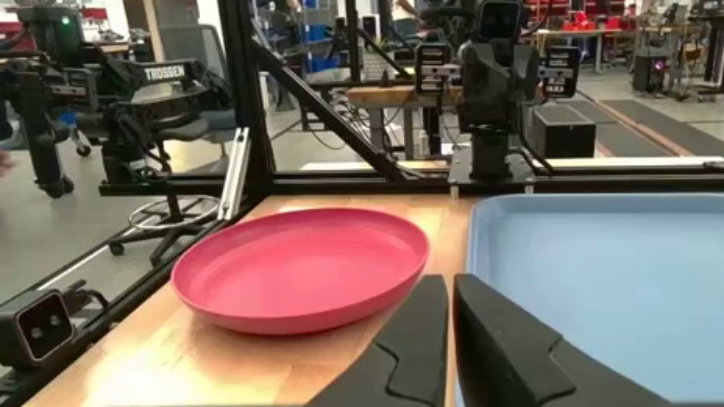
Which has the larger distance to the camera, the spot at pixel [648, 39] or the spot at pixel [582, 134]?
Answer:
the spot at pixel [648, 39]
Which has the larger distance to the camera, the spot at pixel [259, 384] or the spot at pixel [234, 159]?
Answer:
the spot at pixel [234, 159]
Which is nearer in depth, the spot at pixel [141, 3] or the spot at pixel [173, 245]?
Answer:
the spot at pixel [173, 245]
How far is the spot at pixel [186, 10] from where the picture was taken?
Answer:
~4.7 m
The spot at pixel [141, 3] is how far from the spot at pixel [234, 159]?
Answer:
~4.7 m
